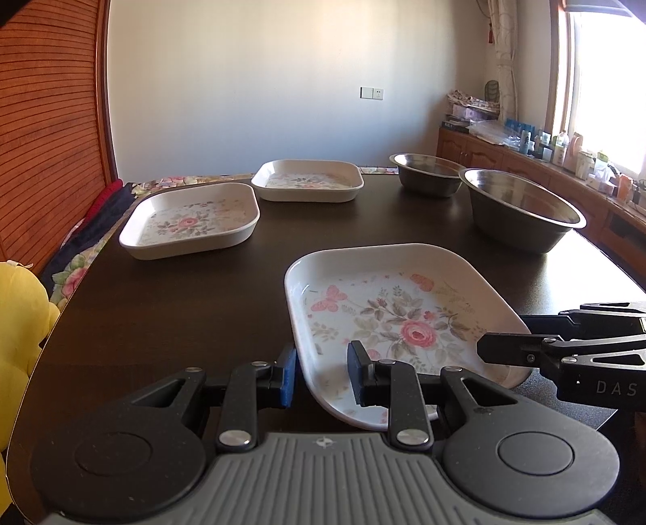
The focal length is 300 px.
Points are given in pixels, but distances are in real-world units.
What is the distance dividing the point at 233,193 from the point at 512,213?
320 mm

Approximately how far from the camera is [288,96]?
170.5 centimetres

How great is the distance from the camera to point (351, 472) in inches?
1.96

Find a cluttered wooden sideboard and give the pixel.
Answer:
[545, 158]

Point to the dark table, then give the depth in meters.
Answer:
(182, 307), 0.198 meters

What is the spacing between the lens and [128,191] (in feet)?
3.229

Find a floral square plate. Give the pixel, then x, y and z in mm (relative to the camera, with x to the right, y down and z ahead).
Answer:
[398, 319], at (44, 24, 180)

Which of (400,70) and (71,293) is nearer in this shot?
(71,293)

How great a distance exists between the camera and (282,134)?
6.075 feet

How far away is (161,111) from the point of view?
1556 mm

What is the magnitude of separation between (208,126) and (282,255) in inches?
75.07

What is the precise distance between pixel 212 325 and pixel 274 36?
2038mm

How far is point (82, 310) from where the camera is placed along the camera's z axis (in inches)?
7.28

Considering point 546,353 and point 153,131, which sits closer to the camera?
point 546,353

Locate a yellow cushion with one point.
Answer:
[20,323]

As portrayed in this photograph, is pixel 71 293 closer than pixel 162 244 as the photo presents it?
No

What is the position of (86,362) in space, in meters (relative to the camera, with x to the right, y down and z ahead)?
(-0.159, 0.054, 0.147)

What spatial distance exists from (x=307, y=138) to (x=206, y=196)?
1772mm

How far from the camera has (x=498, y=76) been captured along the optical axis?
1.494 m

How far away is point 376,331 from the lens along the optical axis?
172 mm

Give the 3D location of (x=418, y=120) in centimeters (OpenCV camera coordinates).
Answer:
(68.2, -118.3, 192.8)
